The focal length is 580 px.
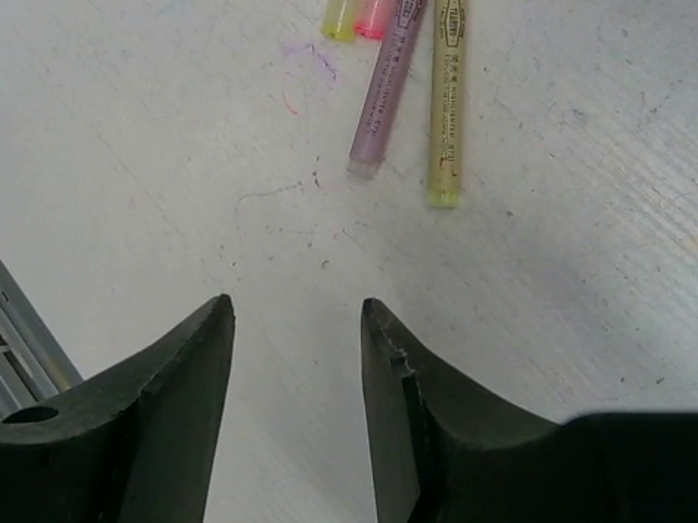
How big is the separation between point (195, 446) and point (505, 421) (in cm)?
6.1

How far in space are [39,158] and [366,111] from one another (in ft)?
0.586

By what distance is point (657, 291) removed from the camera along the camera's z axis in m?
0.188

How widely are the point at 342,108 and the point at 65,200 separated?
0.495 ft

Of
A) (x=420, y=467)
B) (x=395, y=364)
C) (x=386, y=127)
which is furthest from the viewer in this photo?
(x=386, y=127)

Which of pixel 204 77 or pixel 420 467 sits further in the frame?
pixel 204 77

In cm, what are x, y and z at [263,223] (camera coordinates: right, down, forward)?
(-3.5, -1.6, 23.8)

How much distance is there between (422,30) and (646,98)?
0.079m

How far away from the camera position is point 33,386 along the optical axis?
29.9 centimetres

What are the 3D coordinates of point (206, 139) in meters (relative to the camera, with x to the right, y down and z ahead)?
(-0.062, -0.053, 0.246)

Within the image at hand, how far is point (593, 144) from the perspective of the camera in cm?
19.2

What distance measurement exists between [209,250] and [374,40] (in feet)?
0.361

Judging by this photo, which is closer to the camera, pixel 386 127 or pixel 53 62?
pixel 386 127

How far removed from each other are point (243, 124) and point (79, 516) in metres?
0.200

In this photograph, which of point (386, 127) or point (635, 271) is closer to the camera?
point (635, 271)

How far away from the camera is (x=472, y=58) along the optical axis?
8.03 inches

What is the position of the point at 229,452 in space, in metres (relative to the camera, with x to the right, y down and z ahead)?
(-0.052, 0.083, 0.250)

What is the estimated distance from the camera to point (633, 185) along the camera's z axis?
0.618 ft

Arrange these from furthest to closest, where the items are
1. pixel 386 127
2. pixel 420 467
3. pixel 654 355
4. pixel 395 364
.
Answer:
1. pixel 386 127
2. pixel 654 355
3. pixel 395 364
4. pixel 420 467

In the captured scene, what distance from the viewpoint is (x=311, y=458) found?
0.236m

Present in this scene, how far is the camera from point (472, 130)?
0.674 ft

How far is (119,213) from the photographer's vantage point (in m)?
0.266

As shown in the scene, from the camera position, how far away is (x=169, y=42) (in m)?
0.250
